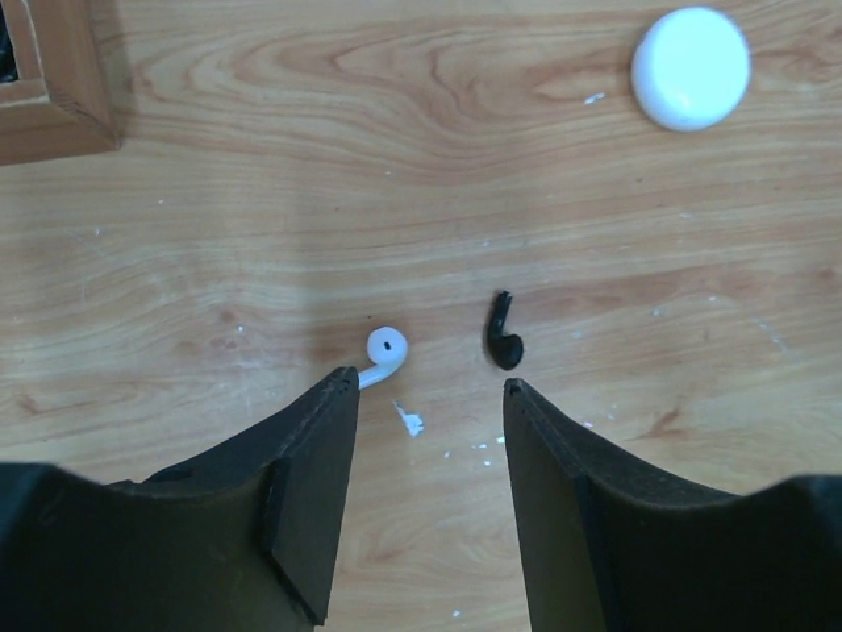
Q1. Say how far the tool tip is from the white earbud at (387, 342). Measure in mm. A rough figure will do.
A1. About 58 millimeters.

Q2. What's the distance from the claw tips to the black earbud at (504, 345) in mm? A rough figure will do.
A2. Close to 69 millimeters.

